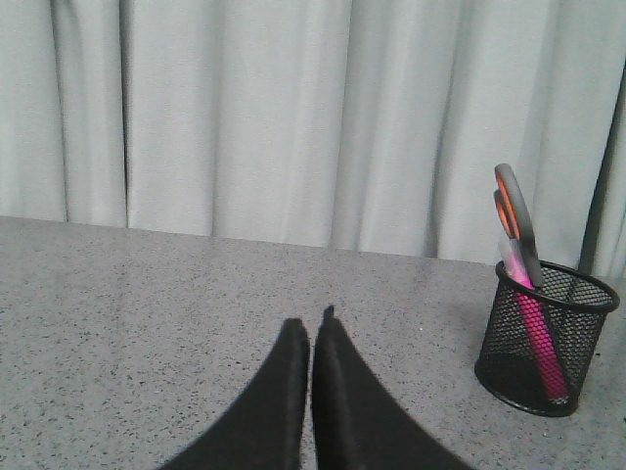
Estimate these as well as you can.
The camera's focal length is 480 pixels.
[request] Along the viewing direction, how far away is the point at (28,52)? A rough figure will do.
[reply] 54 cm, roughly.
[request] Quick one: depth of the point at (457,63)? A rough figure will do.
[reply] Estimated at 62 cm.
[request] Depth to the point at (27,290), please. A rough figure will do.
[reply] Roughly 45 cm from the viewpoint.
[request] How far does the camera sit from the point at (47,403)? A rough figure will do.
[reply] It's roughly 31 cm from the lens.
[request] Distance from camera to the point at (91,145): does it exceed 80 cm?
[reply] nope
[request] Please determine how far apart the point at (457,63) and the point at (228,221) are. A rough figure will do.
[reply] I'd say 36 cm.
